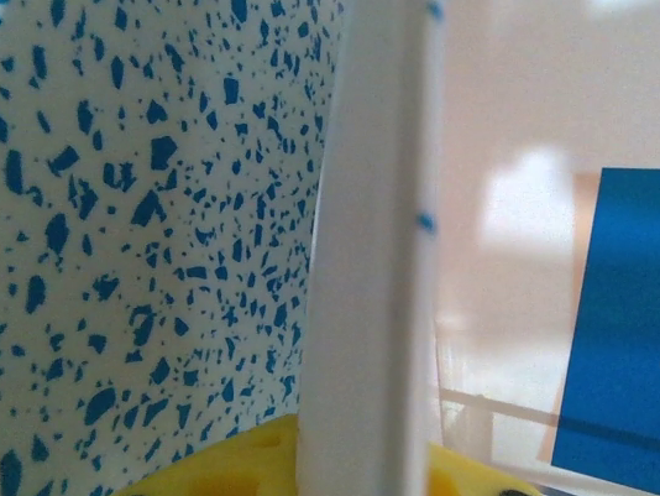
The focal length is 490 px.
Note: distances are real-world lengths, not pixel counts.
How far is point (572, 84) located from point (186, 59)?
0.961 ft

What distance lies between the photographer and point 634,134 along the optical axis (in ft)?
1.050

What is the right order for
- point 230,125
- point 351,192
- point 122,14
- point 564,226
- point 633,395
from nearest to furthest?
1. point 351,192
2. point 122,14
3. point 230,125
4. point 564,226
5. point 633,395

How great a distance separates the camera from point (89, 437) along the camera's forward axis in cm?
8.5

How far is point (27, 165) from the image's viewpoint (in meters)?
0.067

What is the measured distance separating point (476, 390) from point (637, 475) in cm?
19.7

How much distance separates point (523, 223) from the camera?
1.291 ft

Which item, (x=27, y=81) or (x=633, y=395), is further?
(x=633, y=395)

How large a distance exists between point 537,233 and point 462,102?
124 millimetres

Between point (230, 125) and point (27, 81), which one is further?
point (230, 125)

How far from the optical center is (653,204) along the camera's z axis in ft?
1.127

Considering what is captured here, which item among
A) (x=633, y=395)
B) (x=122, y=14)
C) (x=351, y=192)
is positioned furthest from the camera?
(x=633, y=395)

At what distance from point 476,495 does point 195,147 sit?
0.083 meters

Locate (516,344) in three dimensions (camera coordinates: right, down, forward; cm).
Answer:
(18.4, 9.5, 48.2)

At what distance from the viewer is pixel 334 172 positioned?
6.3cm

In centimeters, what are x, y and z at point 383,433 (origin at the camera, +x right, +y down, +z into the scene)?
(0.6, 2.0, 5.2)

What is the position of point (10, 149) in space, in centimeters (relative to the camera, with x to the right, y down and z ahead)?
(-4.3, -1.3, 6.4)

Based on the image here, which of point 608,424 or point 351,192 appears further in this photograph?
point 608,424

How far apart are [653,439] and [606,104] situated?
1.209 feet

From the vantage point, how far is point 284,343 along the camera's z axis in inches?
6.00

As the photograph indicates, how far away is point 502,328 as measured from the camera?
475 millimetres

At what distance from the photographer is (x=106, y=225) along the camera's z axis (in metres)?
0.085

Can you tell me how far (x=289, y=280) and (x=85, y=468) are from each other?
79 millimetres
